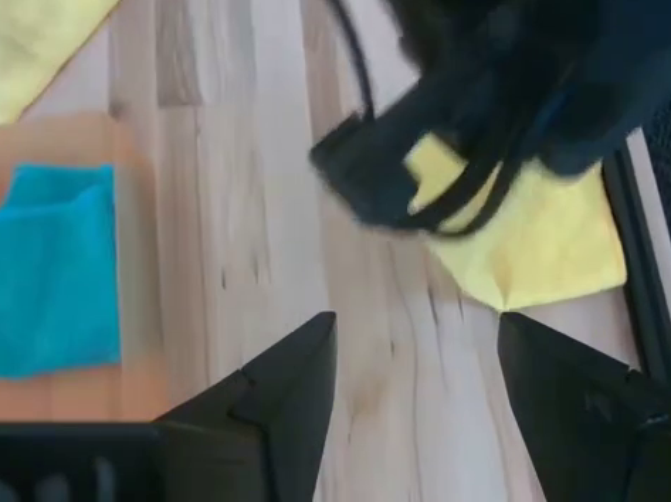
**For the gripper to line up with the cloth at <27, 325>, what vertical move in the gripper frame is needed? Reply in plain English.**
Roughly 11.8 cm down.

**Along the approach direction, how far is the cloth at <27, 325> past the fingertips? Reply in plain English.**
20.3 cm or so.

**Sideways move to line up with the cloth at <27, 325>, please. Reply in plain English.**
That's 27.2 cm to the left.

